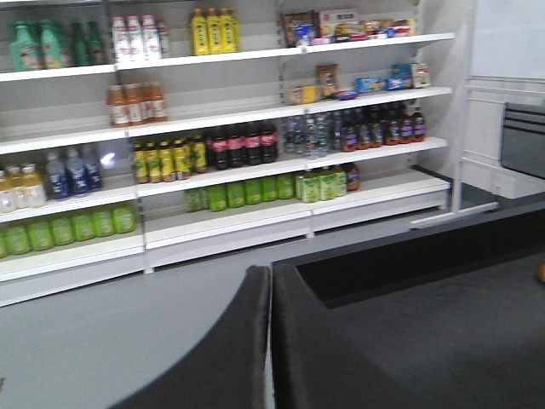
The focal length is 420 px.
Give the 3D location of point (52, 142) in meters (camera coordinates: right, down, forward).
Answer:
(-0.974, -0.225, 1.912)

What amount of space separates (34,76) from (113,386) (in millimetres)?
1267

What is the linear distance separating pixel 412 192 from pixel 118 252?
1.66 meters

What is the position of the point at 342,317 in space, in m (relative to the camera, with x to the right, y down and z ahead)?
(0.100, 0.170, 0.577)

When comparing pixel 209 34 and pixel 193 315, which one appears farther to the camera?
pixel 209 34

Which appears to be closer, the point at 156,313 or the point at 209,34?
the point at 156,313

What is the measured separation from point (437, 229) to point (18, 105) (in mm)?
2104

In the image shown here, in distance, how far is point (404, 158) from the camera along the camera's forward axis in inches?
112.29

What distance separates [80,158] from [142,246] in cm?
51.5

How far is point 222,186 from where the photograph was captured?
237.6cm

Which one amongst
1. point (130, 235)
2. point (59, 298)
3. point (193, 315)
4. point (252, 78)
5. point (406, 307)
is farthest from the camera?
point (252, 78)

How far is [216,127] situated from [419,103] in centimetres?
134.7

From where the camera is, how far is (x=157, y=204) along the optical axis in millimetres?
2420

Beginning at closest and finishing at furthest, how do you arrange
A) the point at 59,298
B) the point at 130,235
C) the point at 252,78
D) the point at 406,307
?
the point at 406,307, the point at 59,298, the point at 130,235, the point at 252,78

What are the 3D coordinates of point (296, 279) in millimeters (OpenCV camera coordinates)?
(7, 22, 108)

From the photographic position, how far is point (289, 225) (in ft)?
7.62

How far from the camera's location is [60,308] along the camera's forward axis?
6.230 ft

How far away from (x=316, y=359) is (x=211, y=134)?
229.8cm

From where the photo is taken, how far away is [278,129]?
98.86 inches

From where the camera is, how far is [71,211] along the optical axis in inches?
83.43

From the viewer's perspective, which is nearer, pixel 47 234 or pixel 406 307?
pixel 406 307

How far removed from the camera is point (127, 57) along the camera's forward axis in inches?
76.64

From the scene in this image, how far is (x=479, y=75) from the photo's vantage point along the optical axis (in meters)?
2.00
